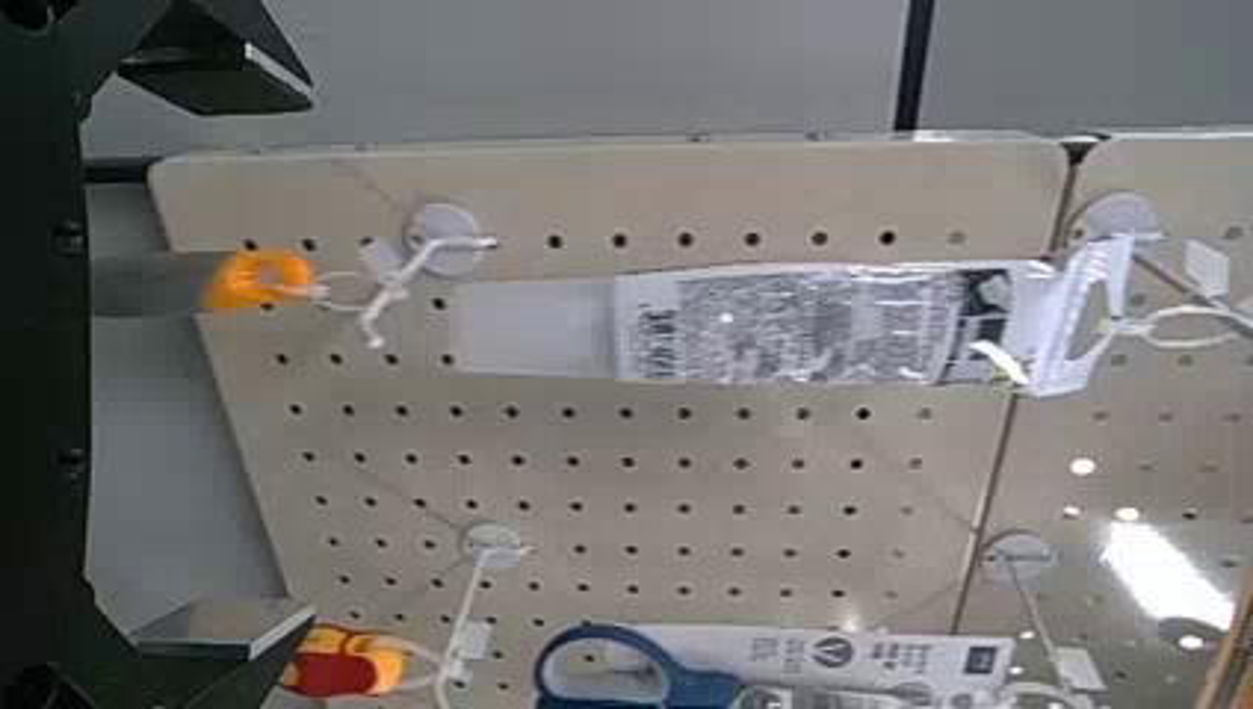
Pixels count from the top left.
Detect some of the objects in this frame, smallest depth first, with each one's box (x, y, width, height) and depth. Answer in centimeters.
clear plastic package: [452, 239, 683, 157], 18.5 cm
orange handled tool: [92, 251, 230, 68], 22.7 cm
white pegboard hook: [1076, 192, 177, 157], 26.1 cm
white pegboard hook: [358, 204, 141, 145], 28.1 cm
orange handled tool: [281, 623, 124, 74], 28.6 cm
beige pegboard: [963, 133, 290, 573], 30.5 cm
beige pegboard: [154, 136, 913, 570], 33.7 cm
white pegboard hook: [984, 532, 109, 177], 34.0 cm
white pegboard hook: [408, 523, 124, 186], 35.8 cm

